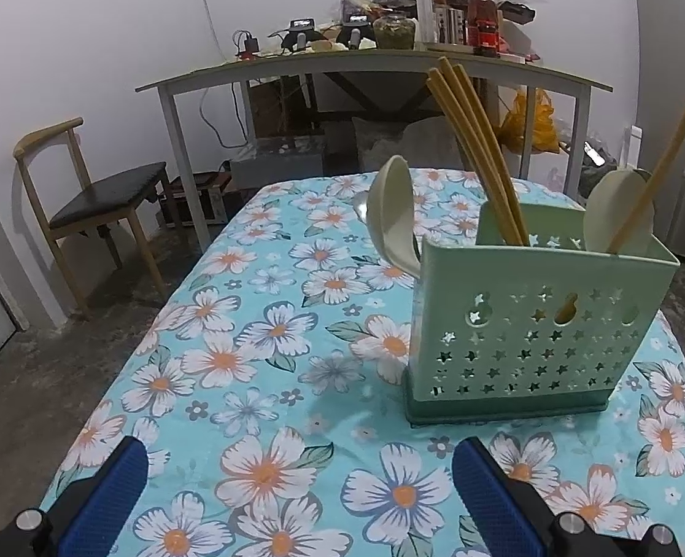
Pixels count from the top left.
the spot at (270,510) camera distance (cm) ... 19.7
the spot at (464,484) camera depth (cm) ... 9.9
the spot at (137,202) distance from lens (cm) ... 101.0
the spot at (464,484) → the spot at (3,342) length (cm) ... 171.5
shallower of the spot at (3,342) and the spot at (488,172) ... spot at (488,172)
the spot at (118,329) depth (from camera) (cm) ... 110.3
